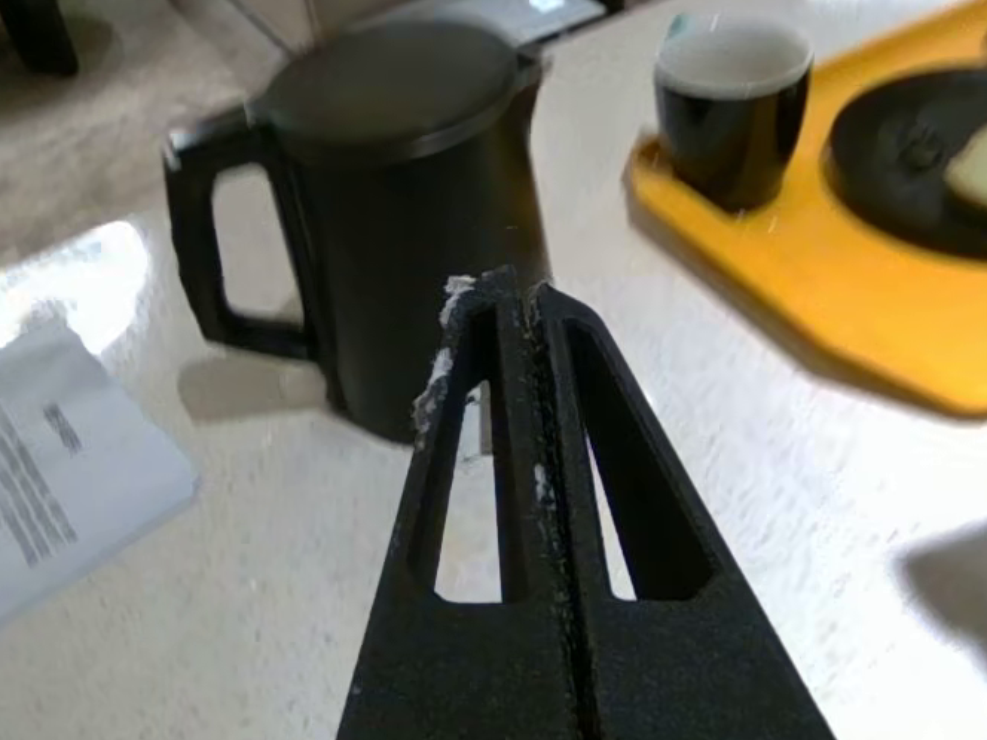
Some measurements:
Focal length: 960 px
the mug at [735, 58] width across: 8.8cm
